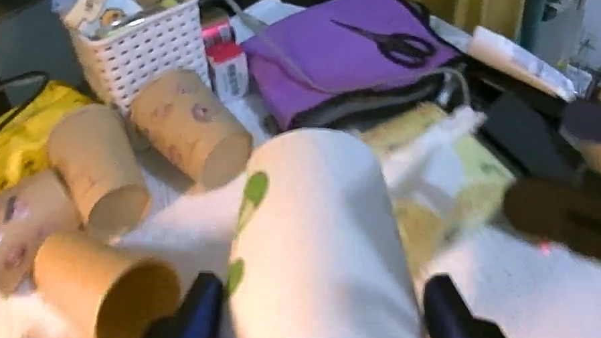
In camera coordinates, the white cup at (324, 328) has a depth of 9.0cm.
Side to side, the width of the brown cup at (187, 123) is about 5.7cm.
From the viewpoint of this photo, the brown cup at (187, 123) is 27.8cm away.
